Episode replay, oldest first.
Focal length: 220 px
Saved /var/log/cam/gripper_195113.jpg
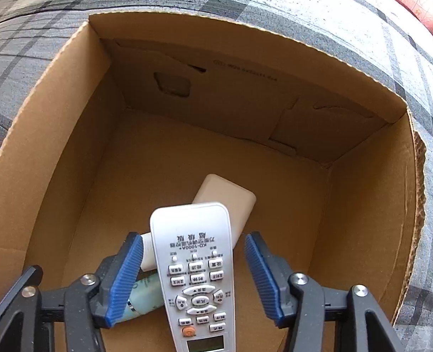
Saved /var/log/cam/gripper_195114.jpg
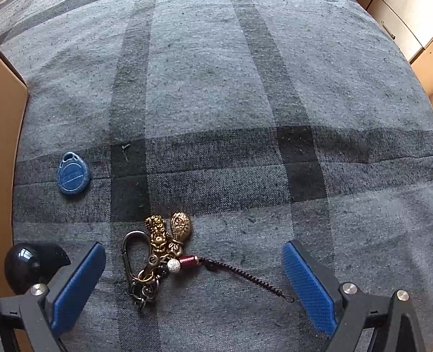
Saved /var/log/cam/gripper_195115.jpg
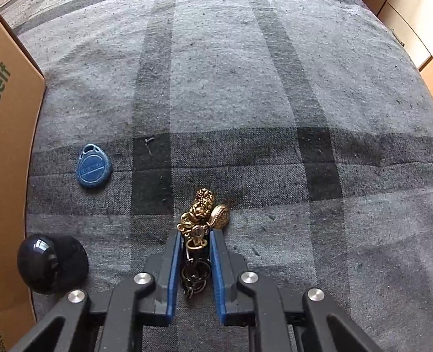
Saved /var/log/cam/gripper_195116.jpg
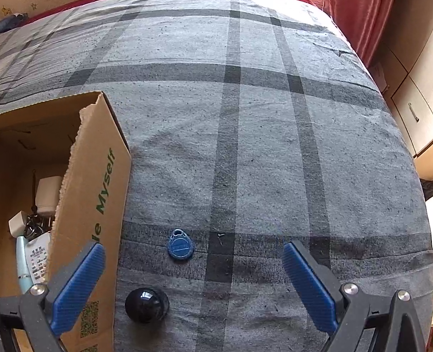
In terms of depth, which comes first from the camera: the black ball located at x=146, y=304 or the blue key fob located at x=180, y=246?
black ball
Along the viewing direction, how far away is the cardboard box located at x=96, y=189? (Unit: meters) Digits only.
0.167
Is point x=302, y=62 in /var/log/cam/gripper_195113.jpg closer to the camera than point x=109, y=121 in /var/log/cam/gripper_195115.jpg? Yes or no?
Yes
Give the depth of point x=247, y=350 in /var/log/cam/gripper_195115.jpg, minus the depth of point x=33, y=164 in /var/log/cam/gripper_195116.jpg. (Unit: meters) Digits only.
-0.149
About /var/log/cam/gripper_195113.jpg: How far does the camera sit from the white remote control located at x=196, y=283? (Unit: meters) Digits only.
0.129
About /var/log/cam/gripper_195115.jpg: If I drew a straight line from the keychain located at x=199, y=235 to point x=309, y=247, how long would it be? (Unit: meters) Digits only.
0.071
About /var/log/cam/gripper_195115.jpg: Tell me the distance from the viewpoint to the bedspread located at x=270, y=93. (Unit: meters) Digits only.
0.158
